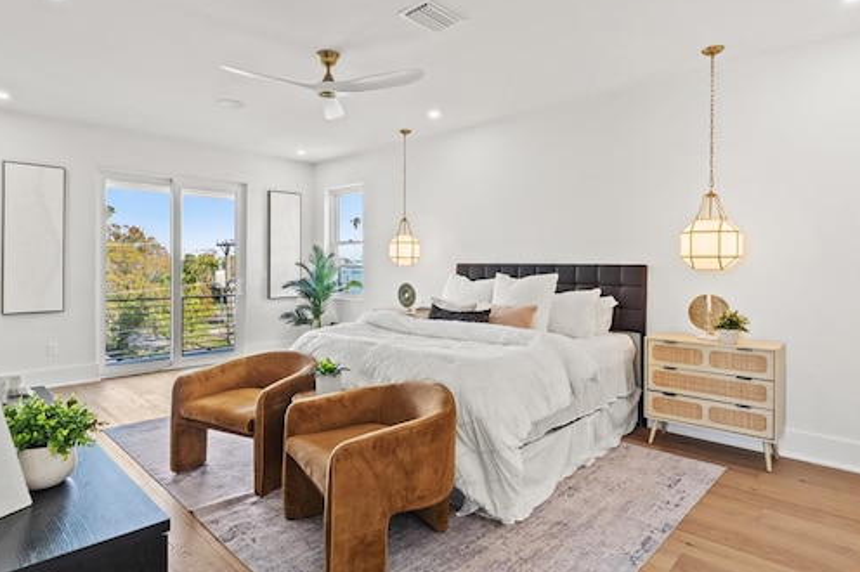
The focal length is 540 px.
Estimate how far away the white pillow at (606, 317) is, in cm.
419.5
